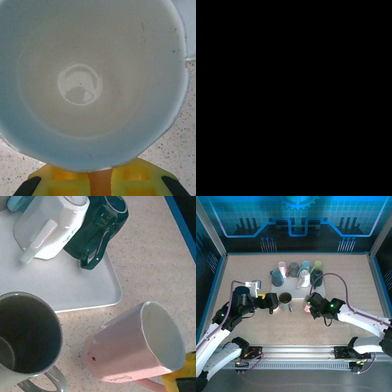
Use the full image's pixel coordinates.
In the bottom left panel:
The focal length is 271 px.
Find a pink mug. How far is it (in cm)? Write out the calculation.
Pixel: (127, 347)
Edges: (96, 334), (185, 353)
Span in pixels = √((185 − 96)² + (353 − 334)²) = 91 px
Actual span ≈ 10.7 cm
Depth = focal length × actual span / span in pixels = 271 × 10.7 / 91 = 31.9 cm
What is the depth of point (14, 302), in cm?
26.3
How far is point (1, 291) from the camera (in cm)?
37.6
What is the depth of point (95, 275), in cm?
49.5
